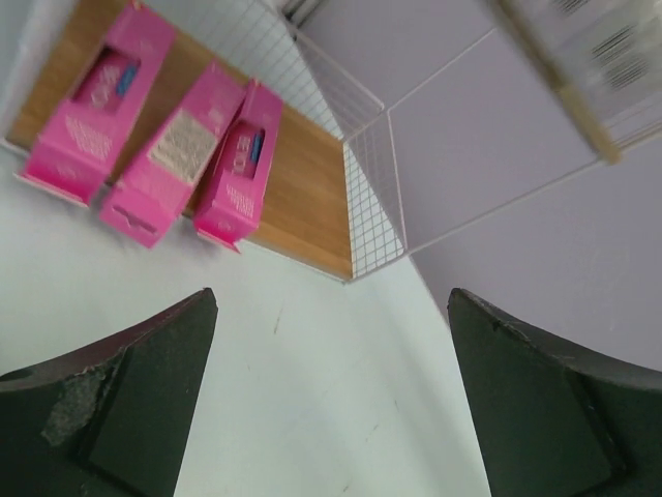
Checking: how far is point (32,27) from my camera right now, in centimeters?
Maybe 19.3 cm.

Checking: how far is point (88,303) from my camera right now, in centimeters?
Maybe 23.7 cm.

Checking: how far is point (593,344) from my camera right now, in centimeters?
Maybe 50.8 cm.

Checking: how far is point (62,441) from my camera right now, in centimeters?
Maybe 6.8 cm.

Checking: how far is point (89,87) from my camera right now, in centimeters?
Maybe 25.8 cm.

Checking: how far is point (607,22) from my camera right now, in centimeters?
Maybe 14.6 cm.

